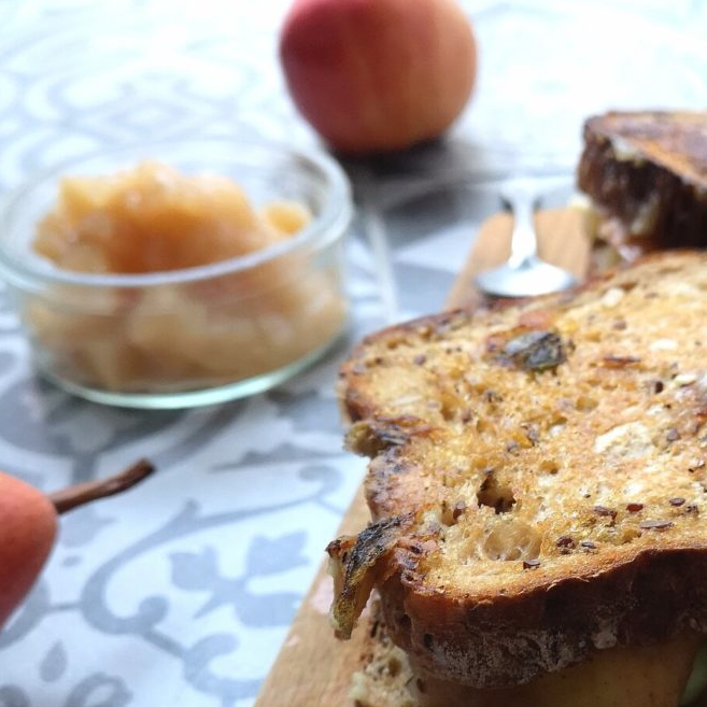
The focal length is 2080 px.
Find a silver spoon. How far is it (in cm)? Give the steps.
Location: (524, 252)
Edges: (521, 181), (525, 297)
Size in the image = √((525 - 521)² + (297 - 181)²) = 116 px
True size ≈ 3.2 cm
Distance from the camera = focal length × true size / size in the image = 2080 × 3.2 / 116 = 57.4 cm
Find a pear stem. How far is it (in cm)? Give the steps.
Location: (100, 486)
Edges: (53, 505), (152, 467)
Size in the image = √((152 - 53)² + (505 - 467)²) = 106 px
True size ≈ 2.4 cm
Distance from the camera = focal length × true size / size in the image = 2080 × 2.4 / 106 = 47.1 cm
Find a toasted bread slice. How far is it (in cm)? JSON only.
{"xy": [650, 463], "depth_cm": 42.6}
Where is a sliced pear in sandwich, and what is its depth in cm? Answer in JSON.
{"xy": [612, 702], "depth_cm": 39.8}
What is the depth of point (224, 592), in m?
0.482
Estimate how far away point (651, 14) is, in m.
0.805
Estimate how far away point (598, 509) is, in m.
0.408
